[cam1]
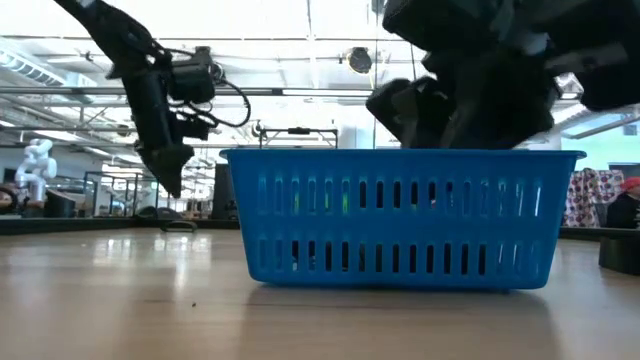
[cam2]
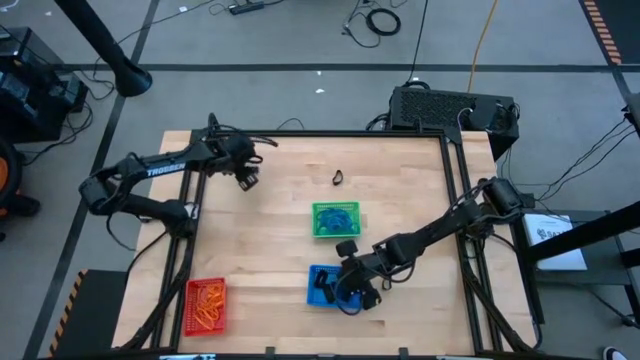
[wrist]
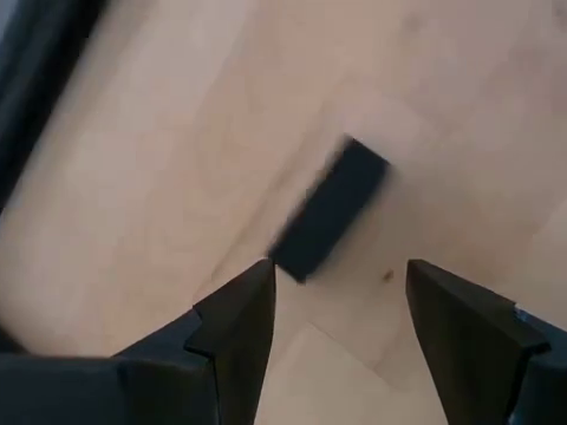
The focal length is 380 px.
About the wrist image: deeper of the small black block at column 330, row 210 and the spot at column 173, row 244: the spot at column 173, row 244
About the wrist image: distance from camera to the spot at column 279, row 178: 16.6 centimetres
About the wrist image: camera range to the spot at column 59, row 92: 20.2 centimetres
